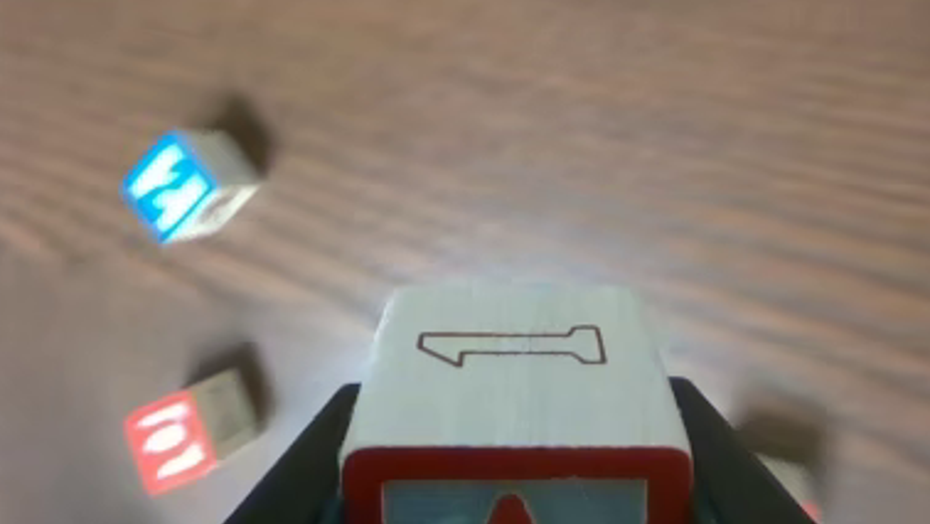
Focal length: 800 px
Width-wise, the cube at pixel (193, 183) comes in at 45 mm.
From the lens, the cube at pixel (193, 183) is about 287 mm away.
